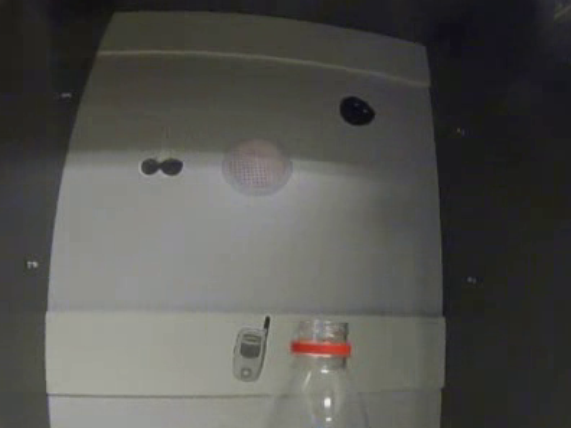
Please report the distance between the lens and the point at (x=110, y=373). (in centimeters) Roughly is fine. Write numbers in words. Thirty-three centimetres
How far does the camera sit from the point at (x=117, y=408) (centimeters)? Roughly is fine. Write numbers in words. Thirty-two centimetres
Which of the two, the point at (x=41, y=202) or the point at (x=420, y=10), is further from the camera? The point at (x=420, y=10)
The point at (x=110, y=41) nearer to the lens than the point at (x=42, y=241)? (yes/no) No
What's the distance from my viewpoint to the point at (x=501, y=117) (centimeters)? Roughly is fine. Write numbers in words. Thirty-seven centimetres
